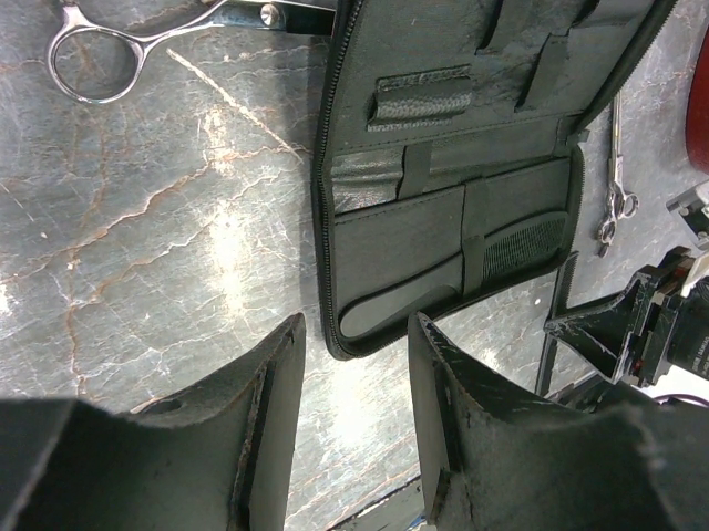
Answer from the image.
> In this wrist-cam shot, is the case at (515,210) on the left or the right side of the fingers? Answer in a sentence.
The lateral correction needed for the case at (515,210) is to the right.
> Moving forward 7.5 cm along where it's aimed, does the hand stay short of the case at (515,210)? Yes or no?
Yes
